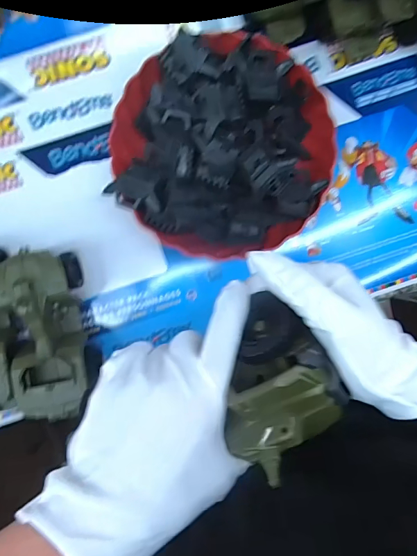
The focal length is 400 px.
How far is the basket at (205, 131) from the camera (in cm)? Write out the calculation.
Endpoints: (108, 144), (335, 144)
True span: about 25.9 cm
Apparent span = 335 - 108 = 227 px
Distance from the camera = focal length * true span / apparent span = 400 * 25.9 / 227 = 45.6 cm
